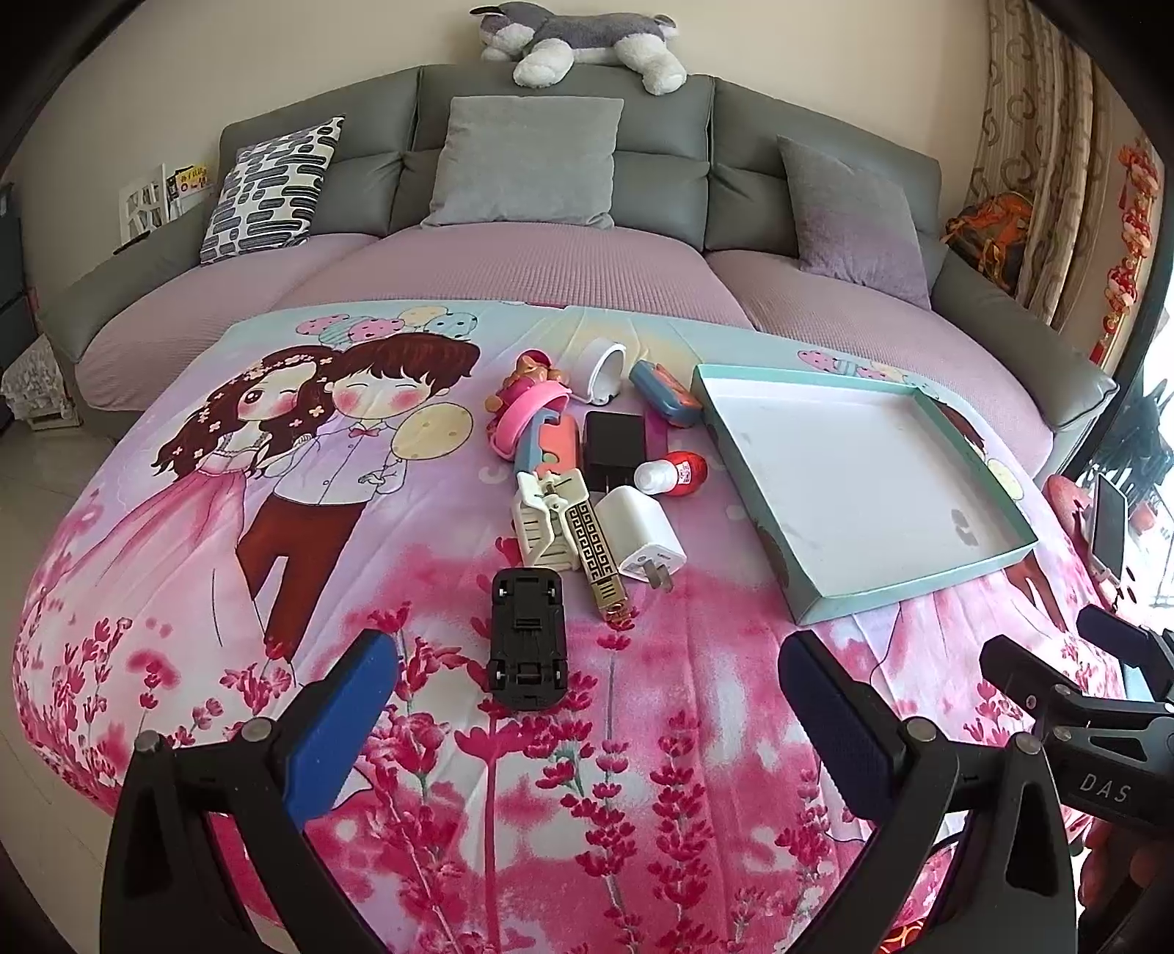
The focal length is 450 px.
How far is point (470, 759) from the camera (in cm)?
17.0
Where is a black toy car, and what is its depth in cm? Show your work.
Pixel: (529, 639)
Edge pixels: (490, 641), (566, 637)
Apparent size = √((566 − 490)² + (641 − 637)²) = 76 px
Real size ≈ 3.5 cm
Distance from the camera = focal length × real size / apparent size = 450 × 3.5 / 76 = 20.7 cm
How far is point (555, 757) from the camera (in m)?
0.174
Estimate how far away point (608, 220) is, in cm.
81.6
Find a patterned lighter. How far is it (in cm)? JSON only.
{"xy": [599, 562], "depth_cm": 23.4}
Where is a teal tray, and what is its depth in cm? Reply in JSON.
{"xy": [918, 580], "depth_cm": 21.9}
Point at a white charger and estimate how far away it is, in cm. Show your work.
Pixel: (646, 541)
Edge pixels: (615, 489), (664, 587)
Apparent size = √((664 − 615)² + (587 − 489)²) = 110 px
Real size ≈ 6.0 cm
Distance from the camera = focal length × real size / apparent size = 450 × 6.0 / 110 = 24.5 cm
